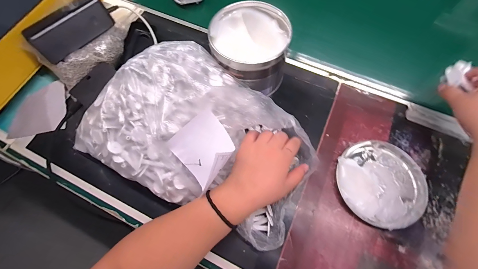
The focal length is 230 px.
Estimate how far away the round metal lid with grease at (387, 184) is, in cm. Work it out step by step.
Edges: (336, 183), (427, 183)
True size ≈ 13.7 cm
Size in pixels = 427 − 336 = 91 px
Distance = focal length × true size / size in pixels = 230 × 13.7 / 91 = 34.6 cm
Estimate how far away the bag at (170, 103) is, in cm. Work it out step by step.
Edges: (104, 85), (299, 198)
True size ≈ 32.1 cm
Size in pixels = √((299 − 104)² + (198 − 85)²) = 225 px
Distance = focal length × true size / size in pixels = 230 × 32.1 / 225 = 32.8 cm
